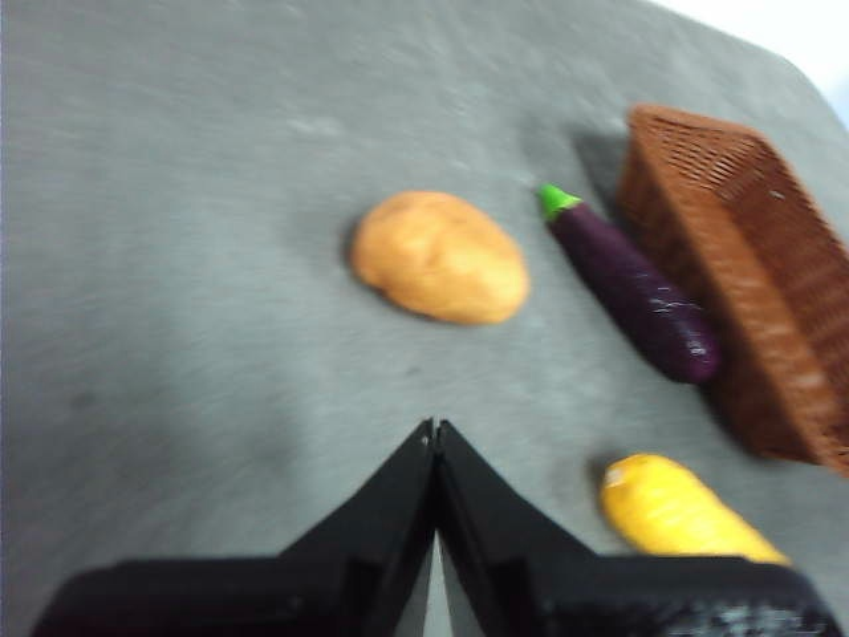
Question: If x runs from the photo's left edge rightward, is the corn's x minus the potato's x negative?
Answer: no

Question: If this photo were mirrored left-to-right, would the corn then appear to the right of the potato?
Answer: no

